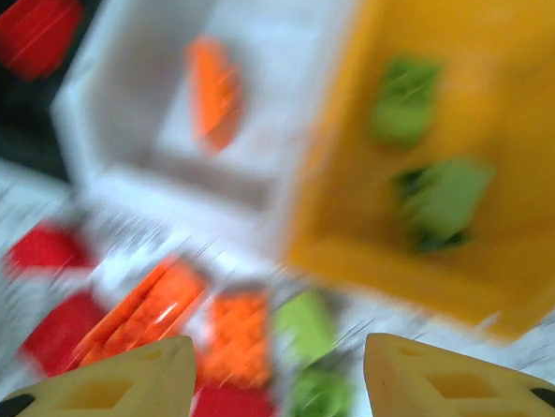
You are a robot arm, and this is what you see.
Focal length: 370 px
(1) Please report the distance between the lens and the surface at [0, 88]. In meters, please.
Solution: 0.26 m
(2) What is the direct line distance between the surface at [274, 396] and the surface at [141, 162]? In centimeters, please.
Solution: 17 cm
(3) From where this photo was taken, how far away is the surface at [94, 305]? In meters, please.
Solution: 0.22 m
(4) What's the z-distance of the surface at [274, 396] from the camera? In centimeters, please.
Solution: 21 cm
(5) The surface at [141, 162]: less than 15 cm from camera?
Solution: no
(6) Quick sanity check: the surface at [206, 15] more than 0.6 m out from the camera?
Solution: no
